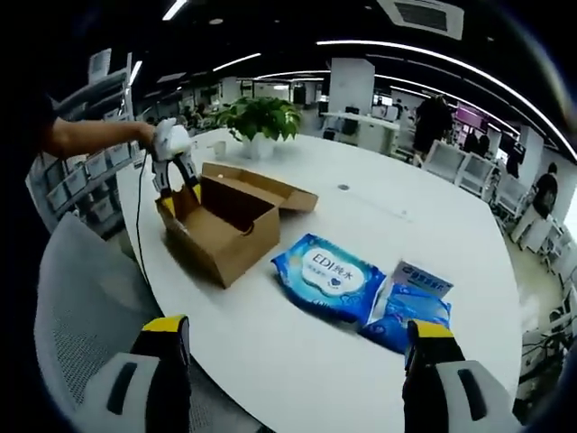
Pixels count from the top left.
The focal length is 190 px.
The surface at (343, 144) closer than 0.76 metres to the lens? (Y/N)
N
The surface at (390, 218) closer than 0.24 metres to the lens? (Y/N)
N
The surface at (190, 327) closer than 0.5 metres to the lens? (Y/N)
Y
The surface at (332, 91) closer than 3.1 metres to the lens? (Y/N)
N
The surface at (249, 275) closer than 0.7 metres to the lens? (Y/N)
Y
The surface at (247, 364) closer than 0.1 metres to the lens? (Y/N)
N
